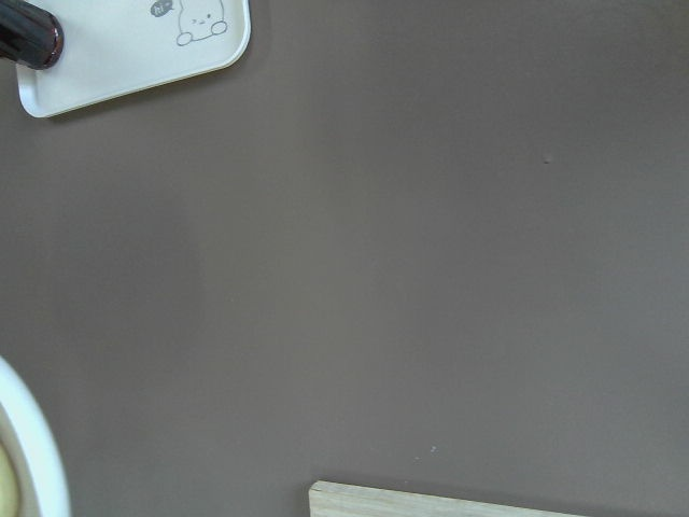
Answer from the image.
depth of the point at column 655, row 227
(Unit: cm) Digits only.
34.8
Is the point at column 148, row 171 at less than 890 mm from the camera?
yep
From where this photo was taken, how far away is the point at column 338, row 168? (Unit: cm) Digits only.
43.3
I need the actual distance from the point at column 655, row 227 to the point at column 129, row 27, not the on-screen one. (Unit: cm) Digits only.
51.1
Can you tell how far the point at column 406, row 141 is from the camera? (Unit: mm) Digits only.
410
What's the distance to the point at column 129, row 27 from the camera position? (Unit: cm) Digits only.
50.6
